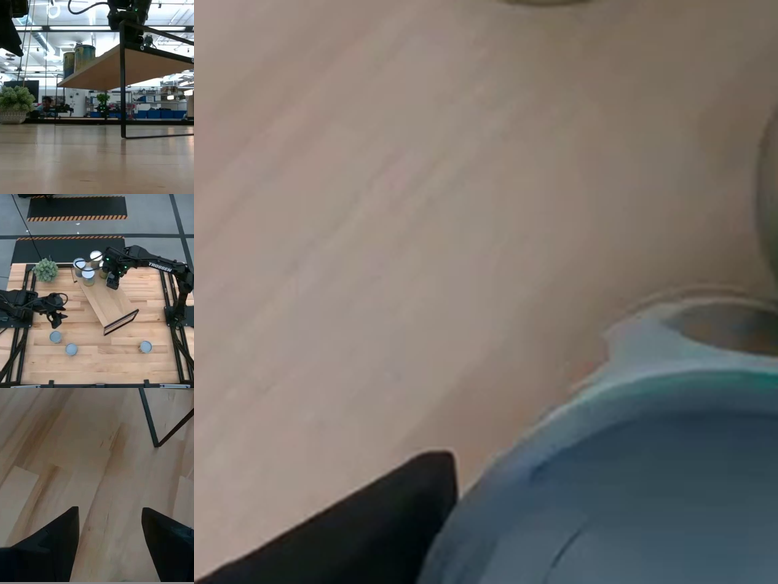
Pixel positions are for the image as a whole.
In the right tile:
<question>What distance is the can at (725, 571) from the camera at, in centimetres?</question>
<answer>8.9 cm</answer>
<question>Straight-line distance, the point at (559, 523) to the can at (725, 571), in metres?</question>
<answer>0.019 m</answer>
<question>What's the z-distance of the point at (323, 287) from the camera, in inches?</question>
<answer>7.3 in</answer>
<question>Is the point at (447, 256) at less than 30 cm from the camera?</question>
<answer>yes</answer>
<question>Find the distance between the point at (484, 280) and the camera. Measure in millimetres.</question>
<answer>180 mm</answer>
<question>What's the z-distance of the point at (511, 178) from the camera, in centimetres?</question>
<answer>18.0 cm</answer>
